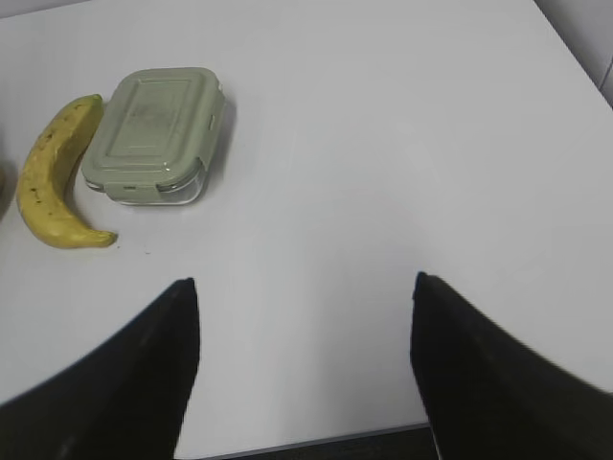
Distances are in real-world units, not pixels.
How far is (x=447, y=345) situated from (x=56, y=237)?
1.295 feet

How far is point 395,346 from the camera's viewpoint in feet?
1.118

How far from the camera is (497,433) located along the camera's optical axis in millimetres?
73

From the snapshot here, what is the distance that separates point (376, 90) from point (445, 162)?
118mm

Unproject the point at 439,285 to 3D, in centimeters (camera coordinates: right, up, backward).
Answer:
(3.1, -1.7, -11.2)

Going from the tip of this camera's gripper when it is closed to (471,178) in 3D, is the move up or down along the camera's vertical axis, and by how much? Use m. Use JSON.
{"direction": "up", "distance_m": 0.055}

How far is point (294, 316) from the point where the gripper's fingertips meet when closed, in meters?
0.248

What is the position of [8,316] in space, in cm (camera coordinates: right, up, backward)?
(-25.0, -8.7, -39.4)

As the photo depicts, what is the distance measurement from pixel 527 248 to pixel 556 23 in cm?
33.0

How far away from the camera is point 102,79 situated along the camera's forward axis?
562mm

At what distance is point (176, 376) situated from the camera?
10.1cm

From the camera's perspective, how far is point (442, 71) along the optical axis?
0.498m

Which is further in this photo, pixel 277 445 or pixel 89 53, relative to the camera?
pixel 89 53

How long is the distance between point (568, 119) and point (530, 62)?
0.085 metres

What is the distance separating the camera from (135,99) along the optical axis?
439 mm

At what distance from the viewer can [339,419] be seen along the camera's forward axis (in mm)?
318

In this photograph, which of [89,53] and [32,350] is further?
[89,53]

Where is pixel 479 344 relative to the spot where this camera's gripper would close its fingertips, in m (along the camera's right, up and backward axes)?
(0.032, 0.002, 0.036)

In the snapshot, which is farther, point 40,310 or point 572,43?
point 572,43

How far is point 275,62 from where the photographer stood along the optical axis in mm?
541

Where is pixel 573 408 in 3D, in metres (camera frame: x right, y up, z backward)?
(0.037, -0.027, -0.066)

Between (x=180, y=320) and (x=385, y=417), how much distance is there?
0.832 feet

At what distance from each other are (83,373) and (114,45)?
1.996ft

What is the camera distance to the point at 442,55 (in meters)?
0.513

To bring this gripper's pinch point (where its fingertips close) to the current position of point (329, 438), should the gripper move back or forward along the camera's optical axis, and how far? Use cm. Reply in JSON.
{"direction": "forward", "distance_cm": 19.2}
